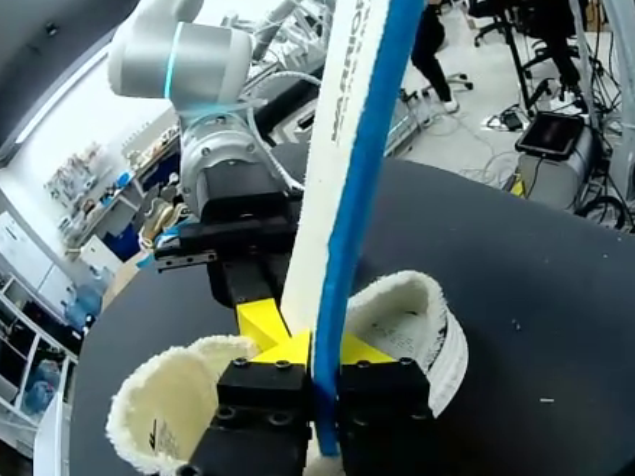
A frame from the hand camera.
Input: Guess how far the spot at [412, 277] is from the lens. A rough figure will do.
Output: 16cm
Input: Now determine: the spot at [62, 224] or the spot at [229, 123], which is farther from the camera?
Output: the spot at [62, 224]
Input: Now find how far the spot at [204, 188] is from the spot at [138, 165]. A rough figure will do.
Output: 417cm
